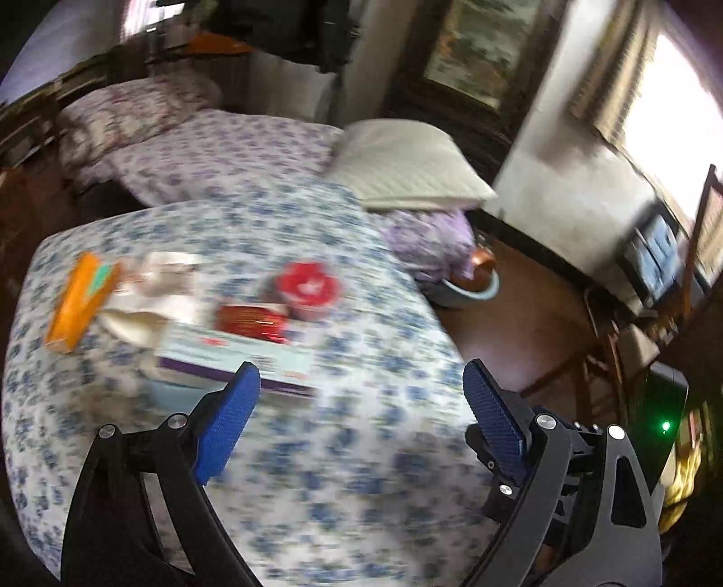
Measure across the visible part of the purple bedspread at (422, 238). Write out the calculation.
True size: about 14.5 cm
Edge pixels: (422, 211), (422, 280)
Apparent size = 280 - 211 = 69 px
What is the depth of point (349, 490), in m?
0.153
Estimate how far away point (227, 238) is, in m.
0.278
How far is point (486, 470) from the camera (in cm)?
17.9
